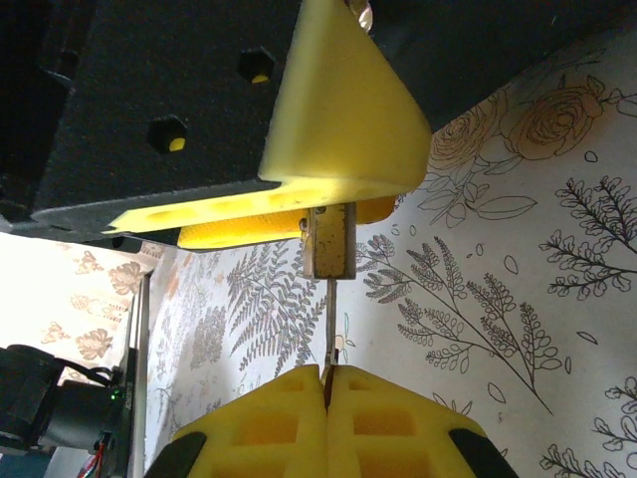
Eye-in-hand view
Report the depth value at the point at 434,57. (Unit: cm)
10.9 centimetres

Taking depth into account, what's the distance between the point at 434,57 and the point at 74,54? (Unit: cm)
8.8 centimetres

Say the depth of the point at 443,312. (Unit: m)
0.129 metres

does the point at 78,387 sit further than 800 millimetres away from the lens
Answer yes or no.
no

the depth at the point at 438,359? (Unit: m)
0.123 metres

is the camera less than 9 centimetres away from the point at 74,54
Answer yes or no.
yes

